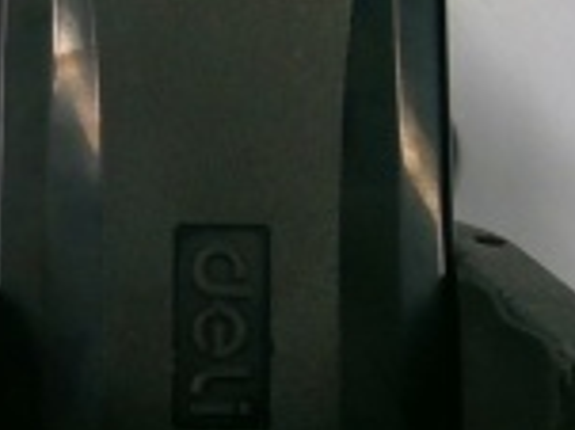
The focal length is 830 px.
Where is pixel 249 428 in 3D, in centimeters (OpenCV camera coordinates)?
(-0.4, 1.9, 7.6)

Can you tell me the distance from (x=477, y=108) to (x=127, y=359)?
12.3cm

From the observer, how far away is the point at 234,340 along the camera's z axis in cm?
7.6

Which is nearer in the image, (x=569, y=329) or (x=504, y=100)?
(x=569, y=329)

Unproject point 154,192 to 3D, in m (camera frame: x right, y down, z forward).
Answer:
(-0.012, -0.002, 0.075)

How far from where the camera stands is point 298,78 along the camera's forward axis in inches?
3.08

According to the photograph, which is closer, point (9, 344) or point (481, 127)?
point (9, 344)

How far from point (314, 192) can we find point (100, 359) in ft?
0.081

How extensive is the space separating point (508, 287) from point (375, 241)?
0.039ft

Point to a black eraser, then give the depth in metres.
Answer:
(222, 192), 0.076 metres

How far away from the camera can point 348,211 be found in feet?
0.258

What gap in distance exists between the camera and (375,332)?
0.258 ft

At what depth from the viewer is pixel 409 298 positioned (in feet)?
0.262

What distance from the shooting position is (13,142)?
74mm

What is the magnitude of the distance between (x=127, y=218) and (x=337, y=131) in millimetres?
21

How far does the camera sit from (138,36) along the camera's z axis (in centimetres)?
7.6

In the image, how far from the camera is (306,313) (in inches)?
3.05
